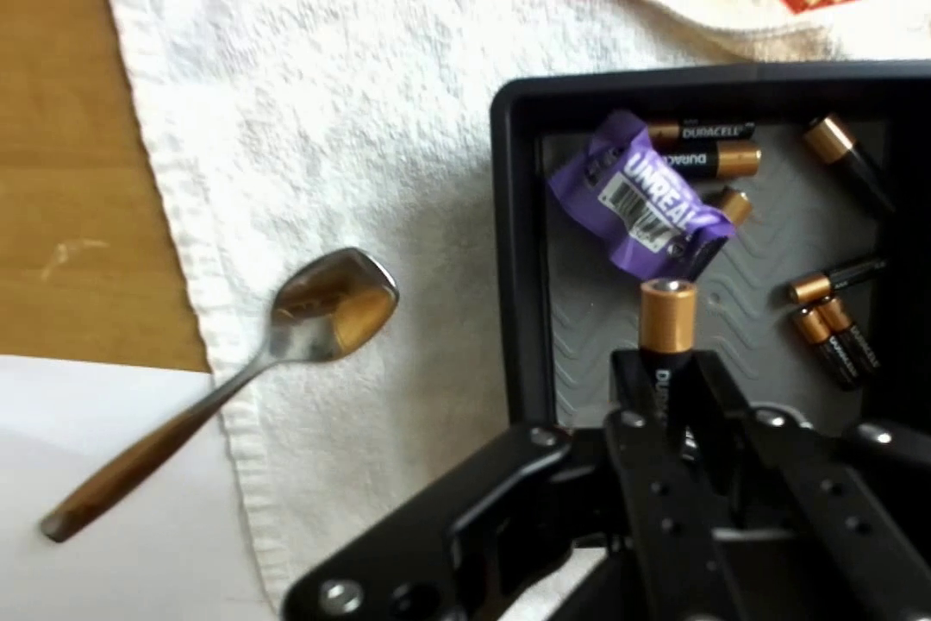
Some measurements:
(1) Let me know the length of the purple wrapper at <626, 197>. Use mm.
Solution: About 63 mm.
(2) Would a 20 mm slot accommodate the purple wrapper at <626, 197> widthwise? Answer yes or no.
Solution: No.
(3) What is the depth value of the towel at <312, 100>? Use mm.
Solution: About 245 mm.
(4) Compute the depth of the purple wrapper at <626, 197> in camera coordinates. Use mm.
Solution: About 226 mm.
